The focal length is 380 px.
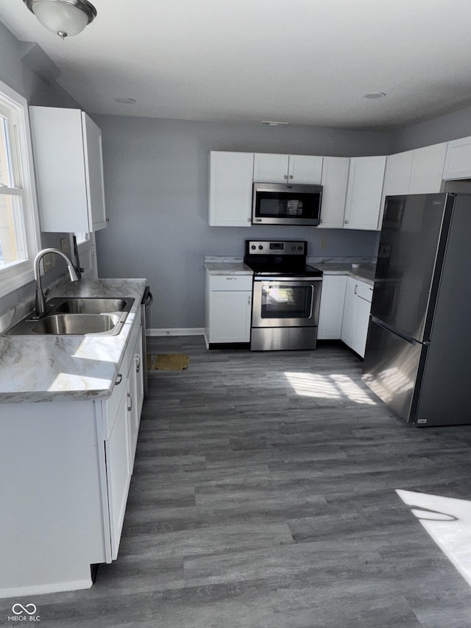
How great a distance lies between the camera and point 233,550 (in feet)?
5.75

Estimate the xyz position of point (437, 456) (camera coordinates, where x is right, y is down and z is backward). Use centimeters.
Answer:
(132, 93, -248)

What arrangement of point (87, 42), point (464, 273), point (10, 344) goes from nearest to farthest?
point (10, 344), point (87, 42), point (464, 273)

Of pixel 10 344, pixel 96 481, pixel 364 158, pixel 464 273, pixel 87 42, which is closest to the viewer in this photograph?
pixel 96 481

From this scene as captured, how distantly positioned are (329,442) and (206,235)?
275 cm

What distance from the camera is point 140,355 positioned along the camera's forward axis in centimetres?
268

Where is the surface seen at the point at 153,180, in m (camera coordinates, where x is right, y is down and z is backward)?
(-0.91, -1.48, -4.19)

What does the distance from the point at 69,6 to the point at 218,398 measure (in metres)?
2.58

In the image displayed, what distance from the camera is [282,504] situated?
6.68 feet

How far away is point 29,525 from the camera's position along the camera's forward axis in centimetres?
143

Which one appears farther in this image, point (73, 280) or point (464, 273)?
point (464, 273)

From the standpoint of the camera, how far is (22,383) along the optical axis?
4.41ft

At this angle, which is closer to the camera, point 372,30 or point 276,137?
point 372,30

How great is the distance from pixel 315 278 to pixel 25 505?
3358 mm

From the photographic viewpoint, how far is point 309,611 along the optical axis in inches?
58.8

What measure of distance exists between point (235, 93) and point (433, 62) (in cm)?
143

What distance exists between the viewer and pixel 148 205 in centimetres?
424

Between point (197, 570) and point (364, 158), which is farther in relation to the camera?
point (364, 158)

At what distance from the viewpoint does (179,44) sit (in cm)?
216

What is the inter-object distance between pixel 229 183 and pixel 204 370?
1968 mm

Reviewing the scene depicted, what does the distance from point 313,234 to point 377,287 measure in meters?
1.58

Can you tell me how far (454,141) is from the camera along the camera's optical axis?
2.86 metres

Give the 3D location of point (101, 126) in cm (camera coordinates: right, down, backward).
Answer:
(-142, -198, -401)
